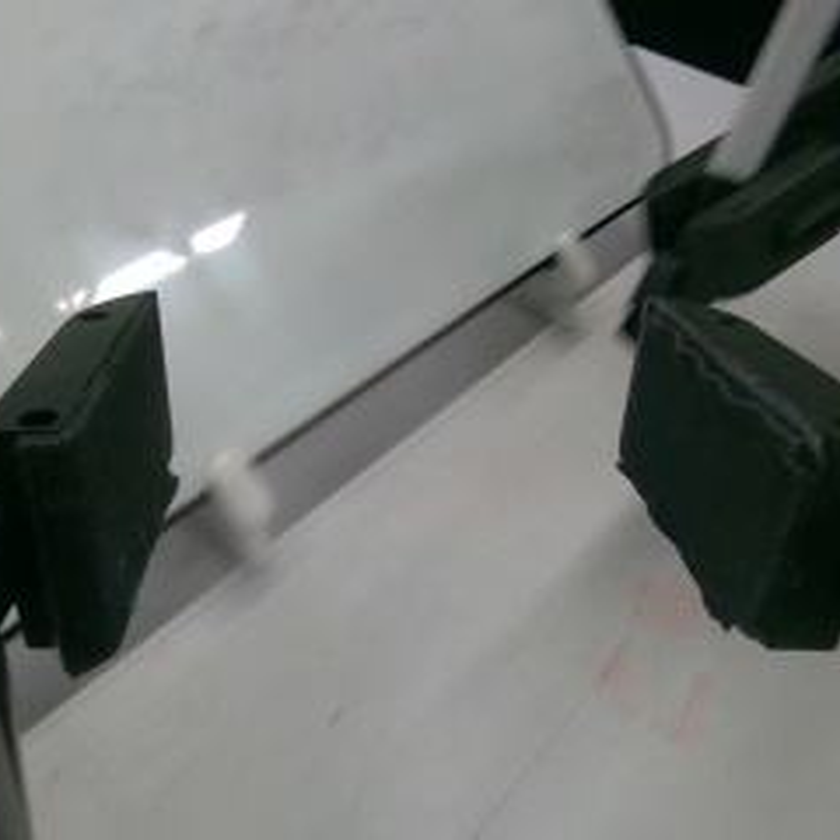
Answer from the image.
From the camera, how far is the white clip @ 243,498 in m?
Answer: The camera is 0.205 m from the white clip @ 243,498.
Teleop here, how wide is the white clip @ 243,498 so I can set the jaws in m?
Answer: It measures about 0.017 m.
